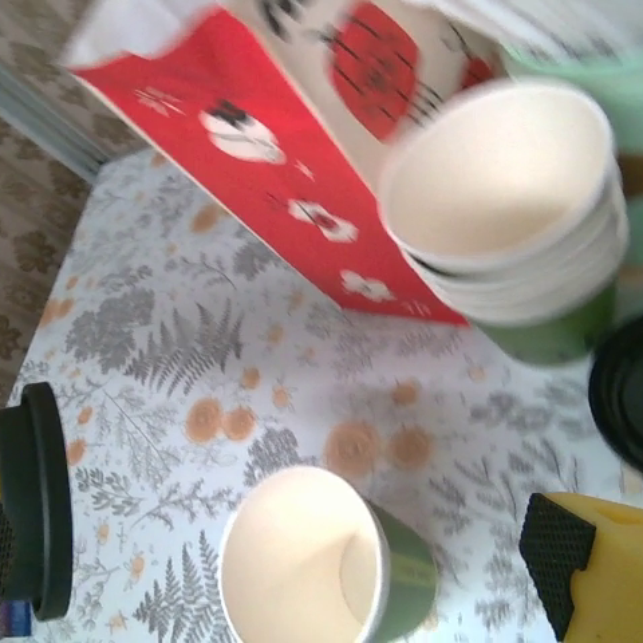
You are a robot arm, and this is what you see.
**Question:** Measuring in pixels up from the bottom edge of the photo, is the cup at a lesser height than the black lid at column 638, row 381?
(1) no
(2) yes
**Answer:** (2) yes

**Question:** Turn the picture a quarter turn counterclockwise: would the cup be below or above the black lid?
(1) above
(2) below
**Answer:** (2) below

**Question:** One statement says the black lid is right of the image centre; another says it is left. Which should be rejected, the second or the first?
(1) the first
(2) the second
**Answer:** (2) the second

